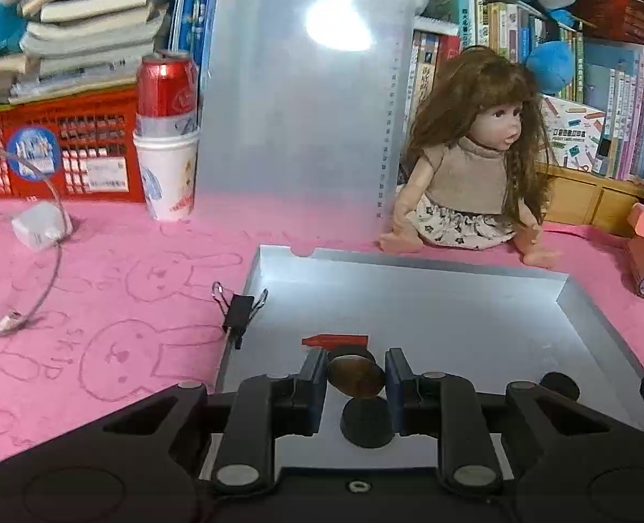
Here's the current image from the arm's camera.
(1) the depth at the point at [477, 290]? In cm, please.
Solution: 35.3 cm.
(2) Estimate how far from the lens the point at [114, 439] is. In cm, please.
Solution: It's about 6.5 cm away.
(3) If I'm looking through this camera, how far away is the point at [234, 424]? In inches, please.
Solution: It's about 3.0 in away.
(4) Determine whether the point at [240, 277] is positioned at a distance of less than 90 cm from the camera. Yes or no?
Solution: Yes.
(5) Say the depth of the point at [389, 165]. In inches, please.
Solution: 17.0 in.
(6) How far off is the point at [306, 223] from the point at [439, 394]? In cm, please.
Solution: Around 35.9 cm, point to point.
